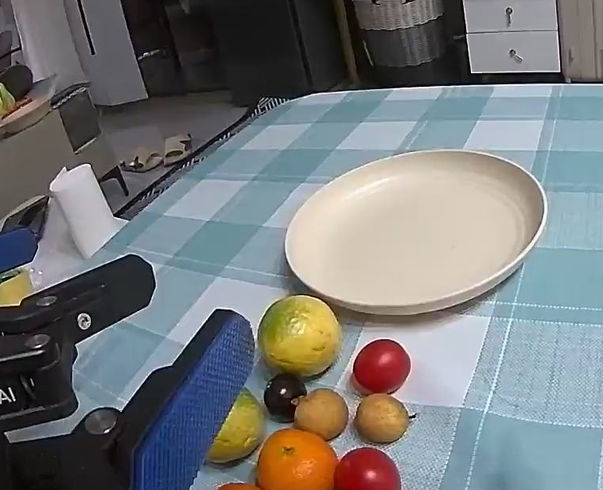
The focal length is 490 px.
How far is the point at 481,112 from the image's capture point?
0.525m

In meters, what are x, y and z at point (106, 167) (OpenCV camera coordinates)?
(-0.749, -0.259, 1.729)

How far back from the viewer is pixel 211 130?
2194 mm

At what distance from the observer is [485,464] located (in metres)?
0.205

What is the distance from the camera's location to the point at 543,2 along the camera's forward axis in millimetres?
1325

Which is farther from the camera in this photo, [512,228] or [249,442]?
[512,228]

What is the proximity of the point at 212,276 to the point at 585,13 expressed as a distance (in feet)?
4.916

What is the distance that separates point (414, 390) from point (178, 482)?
19.5 centimetres

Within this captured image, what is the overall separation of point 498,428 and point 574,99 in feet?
1.436

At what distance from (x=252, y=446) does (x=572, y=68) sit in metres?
1.642

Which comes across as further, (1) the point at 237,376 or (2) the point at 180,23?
(2) the point at 180,23

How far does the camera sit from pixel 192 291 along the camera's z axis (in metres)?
0.401

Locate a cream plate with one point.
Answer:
(305, 263)

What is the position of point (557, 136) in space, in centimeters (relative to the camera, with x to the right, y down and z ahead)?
(25.1, -10.7, 42.8)

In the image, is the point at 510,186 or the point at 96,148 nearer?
the point at 510,186

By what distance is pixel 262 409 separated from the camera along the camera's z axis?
0.912 feet

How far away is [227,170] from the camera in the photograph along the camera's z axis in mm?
584

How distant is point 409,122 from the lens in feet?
1.815
